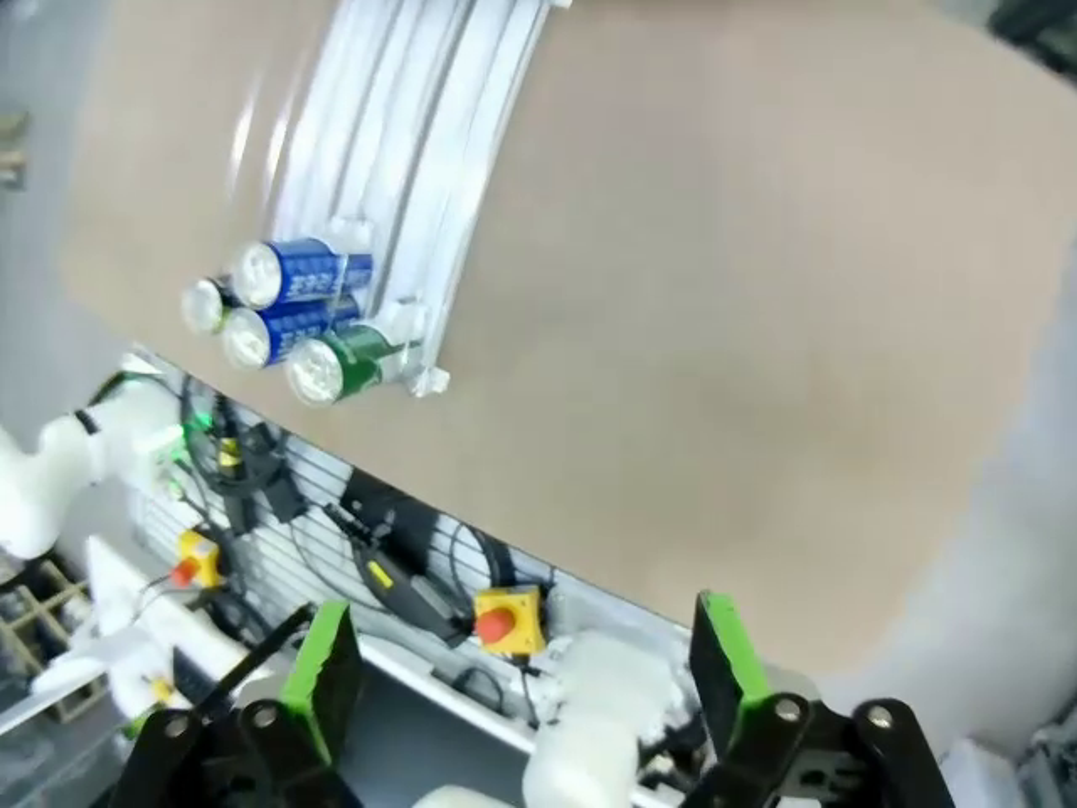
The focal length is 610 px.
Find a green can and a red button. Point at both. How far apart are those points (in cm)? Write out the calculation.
Green can: pixel (330, 369), depth: about 42.6 cm
Red button: pixel (495, 623), depth: about 67.8 cm
Gap across the image: about 28.9 cm
Depth gap = 67.8 - 42.6 = 25.2 cm
Straight-line distance = sqrt(gap across the image^2 + depth gap^2) = sqrt(28.9^2 + 25.2^2) = 38.3 cm
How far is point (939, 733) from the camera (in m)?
1.39
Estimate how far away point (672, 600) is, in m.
0.55
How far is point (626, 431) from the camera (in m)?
0.52
